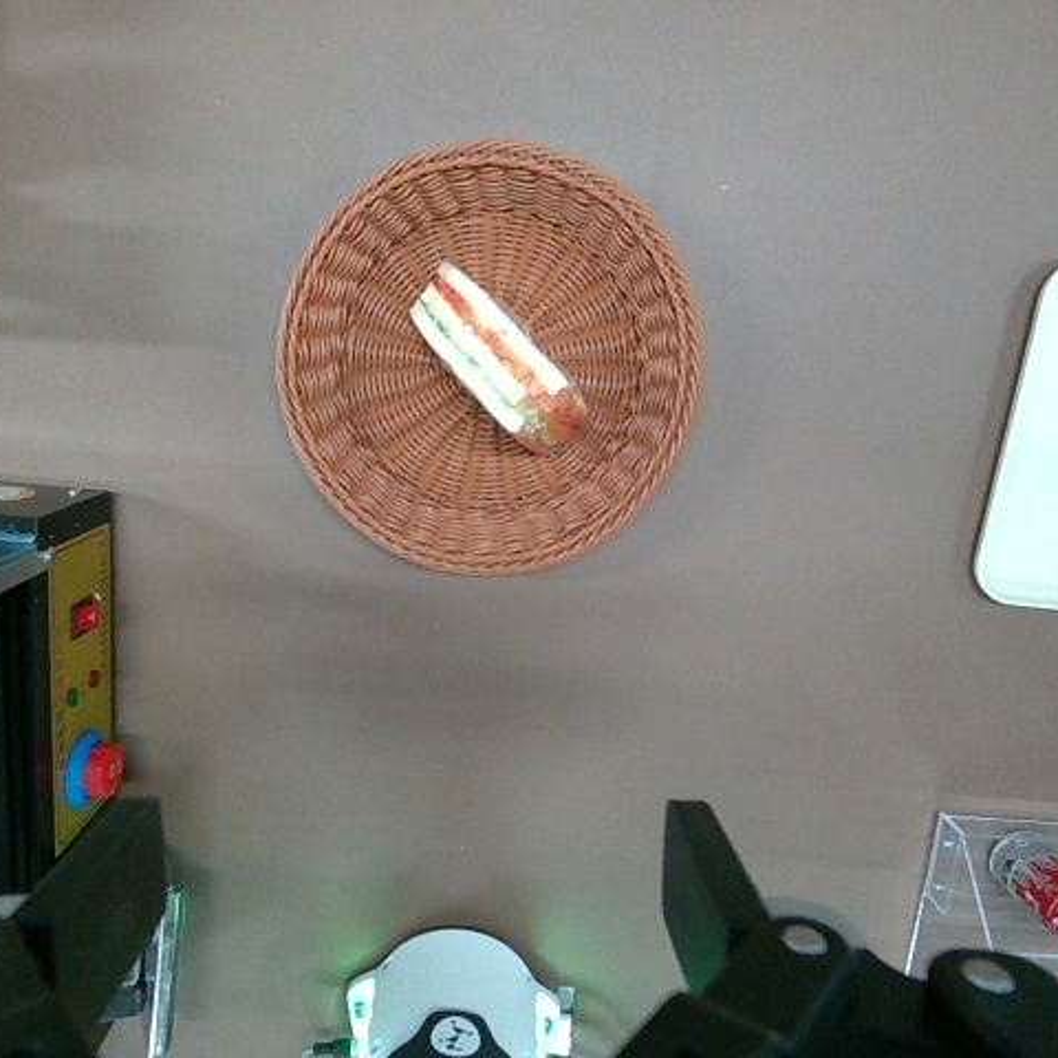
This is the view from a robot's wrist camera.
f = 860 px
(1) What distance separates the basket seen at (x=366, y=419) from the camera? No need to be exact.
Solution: Approximately 25 in
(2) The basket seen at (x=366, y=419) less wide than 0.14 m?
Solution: No
